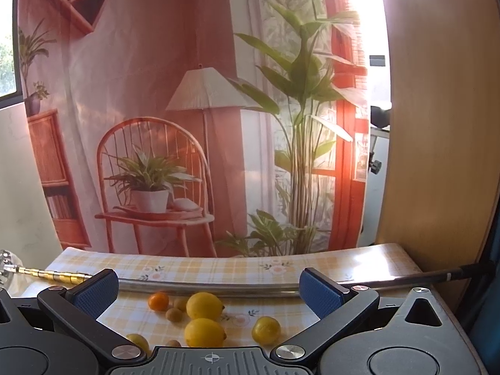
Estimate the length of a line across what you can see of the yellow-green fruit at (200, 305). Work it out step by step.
Actual size ≈ 6.3 cm
Endpoints: (186, 305), (223, 306)
Apparent size = √((223 - 186)² + (306 - 305)²) = 37 px
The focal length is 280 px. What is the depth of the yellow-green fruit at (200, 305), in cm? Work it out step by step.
Depth = focal length × actual size / apparent size = 280 × 6.3 / 37 = 47.7 cm
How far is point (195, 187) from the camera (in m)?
0.912
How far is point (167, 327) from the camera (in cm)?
46.5
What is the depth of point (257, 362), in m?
0.055
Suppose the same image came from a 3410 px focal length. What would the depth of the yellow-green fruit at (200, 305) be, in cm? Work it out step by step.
Depth = focal length × actual size / apparent size = 3410 × 6.3 / 37 = 580.6 cm
